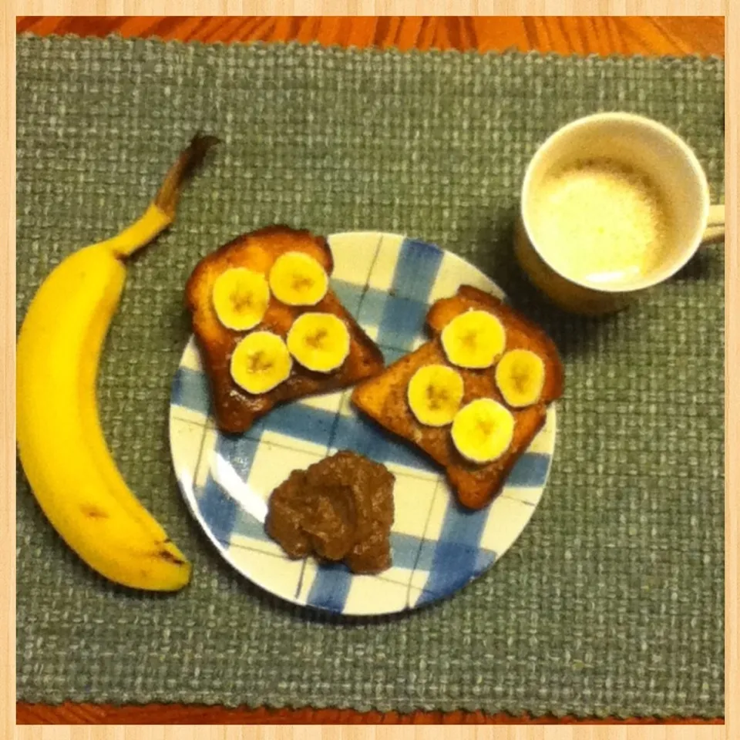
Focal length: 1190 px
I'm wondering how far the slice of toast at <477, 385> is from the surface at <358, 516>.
Close to 8.6 cm.
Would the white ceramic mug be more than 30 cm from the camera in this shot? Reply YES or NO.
YES
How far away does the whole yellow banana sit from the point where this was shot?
Roughly 57.5 cm.
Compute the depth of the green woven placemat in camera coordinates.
I'd estimate 60.9 cm.
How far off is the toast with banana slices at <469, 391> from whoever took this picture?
Roughly 57.8 cm.
